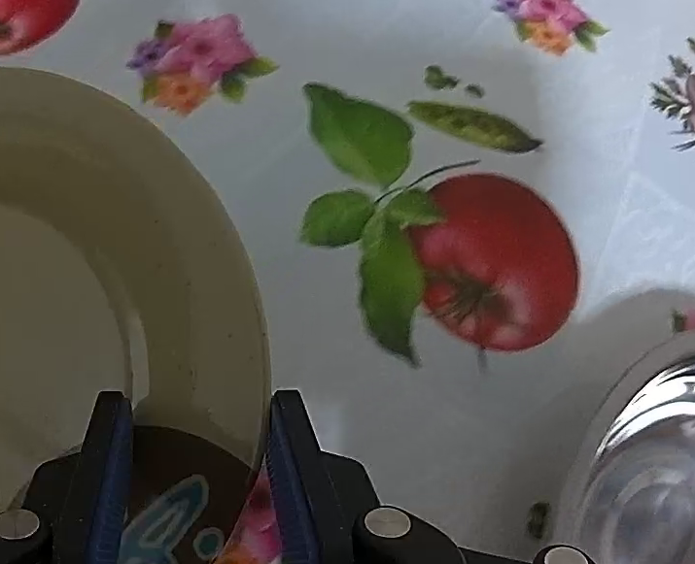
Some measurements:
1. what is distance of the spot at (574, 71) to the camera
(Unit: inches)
about 9.8 in
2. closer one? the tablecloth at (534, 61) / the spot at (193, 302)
the spot at (193, 302)
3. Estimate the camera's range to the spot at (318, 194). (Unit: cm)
about 21.3 cm
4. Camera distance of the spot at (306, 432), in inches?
about 4.1 in
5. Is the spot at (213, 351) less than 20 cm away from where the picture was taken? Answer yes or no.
yes
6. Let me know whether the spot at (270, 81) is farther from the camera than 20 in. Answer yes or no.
no
